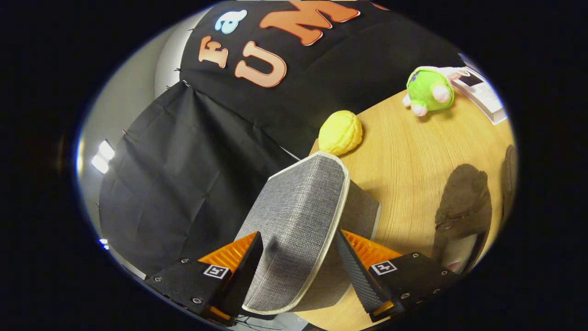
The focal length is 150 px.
[request] Depth estimate for point [352, 238], please. Round it. Reply in plain English.
[reply] Point [352, 238] appears at a camera distance of 12cm.
[request] I'd like to know which is nearer the camera: point [238, 222] or point [307, 283]. Reply in plain English.
[reply] Of point [238, 222] and point [307, 283], nearest the camera position is point [307, 283].
[request] What's the distance to point [273, 218] from the camera position? Round it. Reply in plain English.
[reply] The camera sees point [273, 218] at a depth of 18cm.
[request] how far away is point [234, 72] from point [295, 261]
Round it. Reply in plain English.
[reply] The 3D distance between point [295, 261] and point [234, 72] comes to 101cm.
[request] Give the depth of point [402, 183] relative to the camera. Round it. Reply in plain English.
[reply] The depth at point [402, 183] is 24cm.
[request] which one closer to camera, point [234, 72] or point [295, 261]? Reply in plain English.
[reply] In this photo, of point [234, 72] and point [295, 261], the one closer to the camera is point [295, 261].
